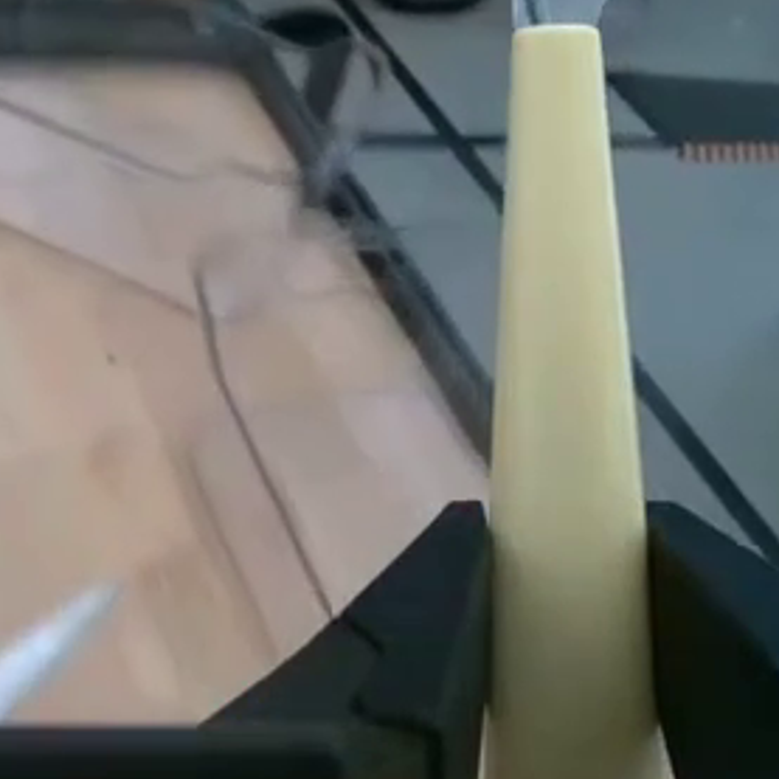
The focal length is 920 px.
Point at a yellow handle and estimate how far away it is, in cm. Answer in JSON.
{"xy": [575, 752], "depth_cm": 8.9}
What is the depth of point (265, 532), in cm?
40.9
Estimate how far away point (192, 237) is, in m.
0.520
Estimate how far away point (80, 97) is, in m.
0.568
